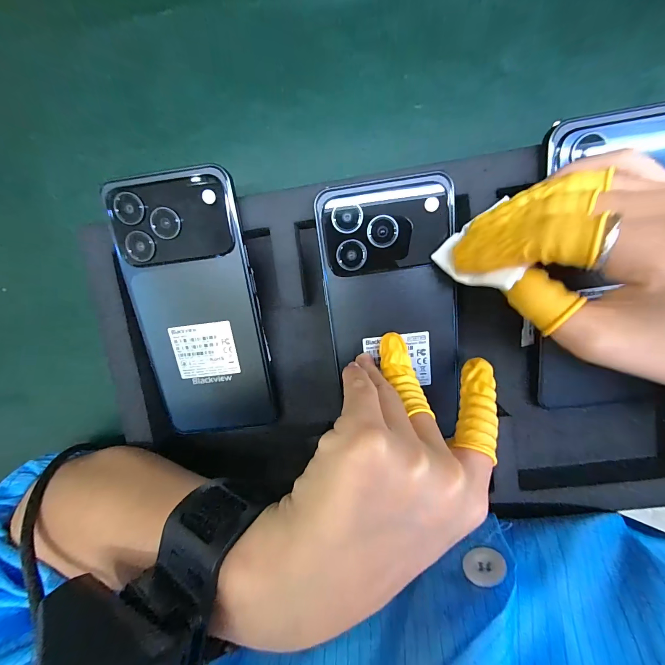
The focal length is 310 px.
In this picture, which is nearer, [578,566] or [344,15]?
[578,566]

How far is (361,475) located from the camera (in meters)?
0.11

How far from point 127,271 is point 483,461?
0.21 meters

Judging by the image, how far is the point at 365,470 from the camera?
10.8cm

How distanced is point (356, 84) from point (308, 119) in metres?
0.04

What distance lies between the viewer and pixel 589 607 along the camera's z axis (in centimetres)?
14.0

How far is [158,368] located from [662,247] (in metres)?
0.25

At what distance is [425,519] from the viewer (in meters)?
0.11

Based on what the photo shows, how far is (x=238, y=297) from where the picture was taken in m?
0.19

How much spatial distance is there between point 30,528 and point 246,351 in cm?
13.9

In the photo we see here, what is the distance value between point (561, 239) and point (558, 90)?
0.15 metres

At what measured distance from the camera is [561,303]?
0.13m

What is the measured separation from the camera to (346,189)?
0.566 ft

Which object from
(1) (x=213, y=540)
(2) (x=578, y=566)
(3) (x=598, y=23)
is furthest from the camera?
(3) (x=598, y=23)

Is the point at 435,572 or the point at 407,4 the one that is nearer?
the point at 435,572

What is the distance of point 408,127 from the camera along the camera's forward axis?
0.20m

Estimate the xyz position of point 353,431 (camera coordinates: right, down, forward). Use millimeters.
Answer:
(8, 36, 114)

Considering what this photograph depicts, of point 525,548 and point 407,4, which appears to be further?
point 407,4

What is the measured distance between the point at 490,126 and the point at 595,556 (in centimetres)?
24.6

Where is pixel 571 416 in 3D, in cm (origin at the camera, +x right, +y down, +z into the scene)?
(16.0, 5.7, 21.4)

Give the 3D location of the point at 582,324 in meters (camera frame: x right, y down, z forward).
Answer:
(0.101, -0.003, 0.130)

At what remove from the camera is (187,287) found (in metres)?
0.19

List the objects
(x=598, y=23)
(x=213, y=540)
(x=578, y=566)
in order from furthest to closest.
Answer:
1. (x=598, y=23)
2. (x=578, y=566)
3. (x=213, y=540)
